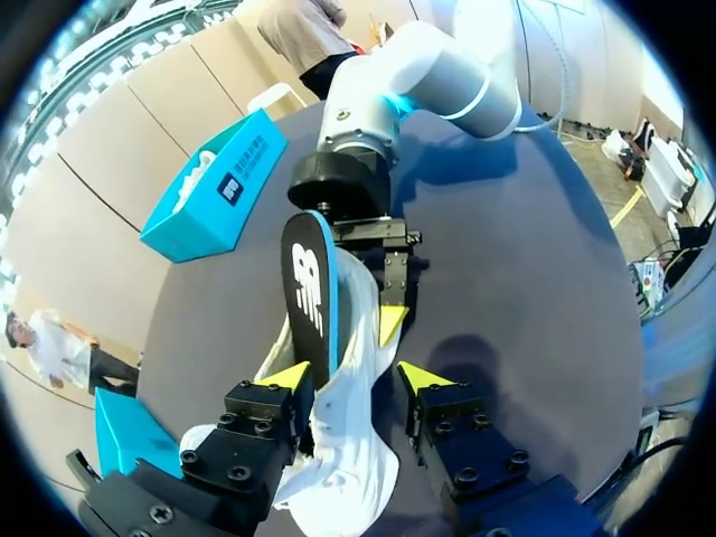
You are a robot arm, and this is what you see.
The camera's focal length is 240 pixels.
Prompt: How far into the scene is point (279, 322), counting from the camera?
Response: 300 millimetres

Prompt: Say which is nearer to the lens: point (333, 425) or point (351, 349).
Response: point (333, 425)

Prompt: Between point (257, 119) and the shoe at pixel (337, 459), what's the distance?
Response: 648 millimetres

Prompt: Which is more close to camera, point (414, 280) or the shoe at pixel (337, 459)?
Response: the shoe at pixel (337, 459)

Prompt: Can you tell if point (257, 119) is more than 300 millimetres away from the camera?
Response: yes

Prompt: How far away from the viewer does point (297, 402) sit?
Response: 89 millimetres

